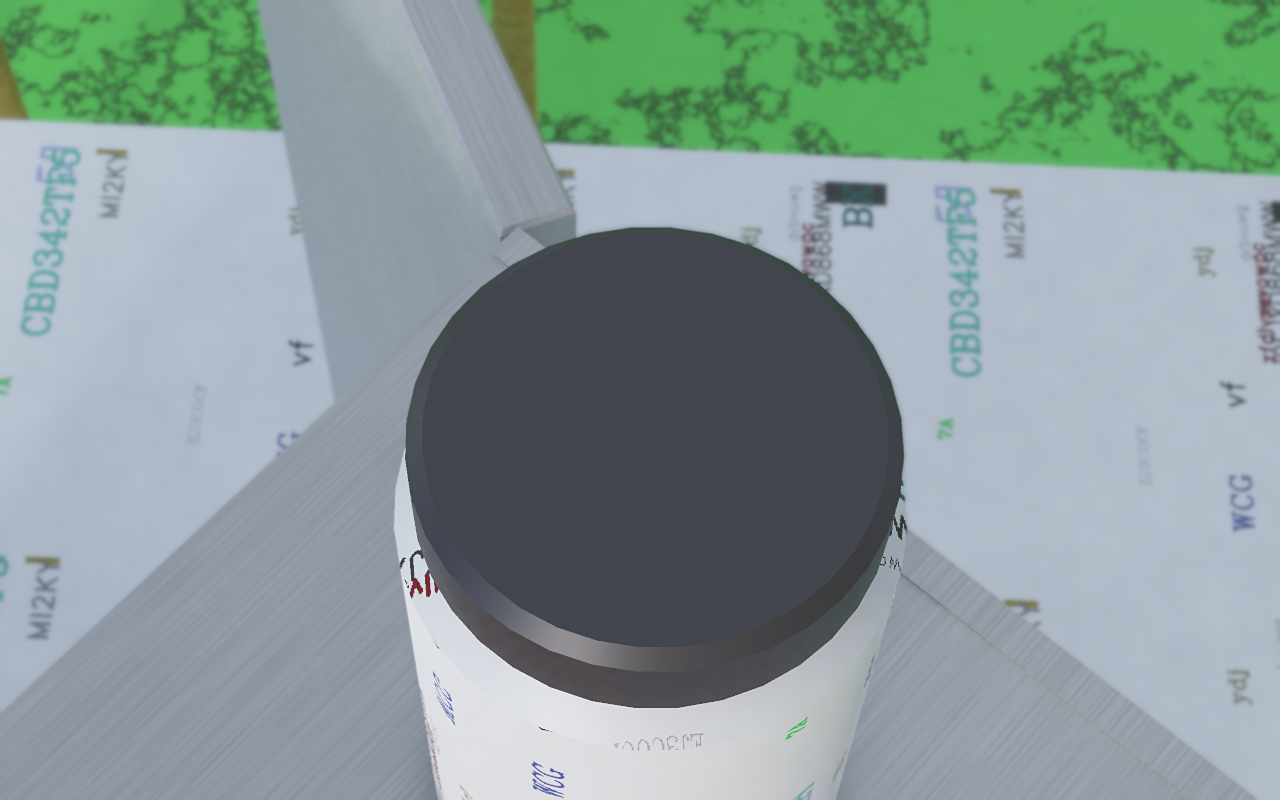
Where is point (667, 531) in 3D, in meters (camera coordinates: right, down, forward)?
(0.003, 0.014, 0.265)

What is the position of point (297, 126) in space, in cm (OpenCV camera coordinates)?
(-9.5, -7.6, 67.1)

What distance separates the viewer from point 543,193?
0.42 m

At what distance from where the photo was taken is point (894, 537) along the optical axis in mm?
286

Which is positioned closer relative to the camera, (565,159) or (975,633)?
(975,633)

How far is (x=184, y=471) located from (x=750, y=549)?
0.83 m

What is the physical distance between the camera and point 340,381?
81.4cm

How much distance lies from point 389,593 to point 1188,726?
27.69 inches

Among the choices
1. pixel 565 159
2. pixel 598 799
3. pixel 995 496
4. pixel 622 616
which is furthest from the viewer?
pixel 565 159

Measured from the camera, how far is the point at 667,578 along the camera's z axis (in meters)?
0.26

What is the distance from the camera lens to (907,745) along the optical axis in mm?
370

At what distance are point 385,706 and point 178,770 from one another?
1.28 inches

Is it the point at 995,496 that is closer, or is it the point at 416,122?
the point at 416,122

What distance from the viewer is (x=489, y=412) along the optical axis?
272mm

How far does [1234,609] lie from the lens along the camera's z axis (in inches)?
41.18

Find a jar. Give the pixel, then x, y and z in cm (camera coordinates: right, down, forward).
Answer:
(648, 526), at (0.1, 1.4, 26.6)

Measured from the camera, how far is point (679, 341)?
277mm

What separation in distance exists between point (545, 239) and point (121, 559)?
0.67m
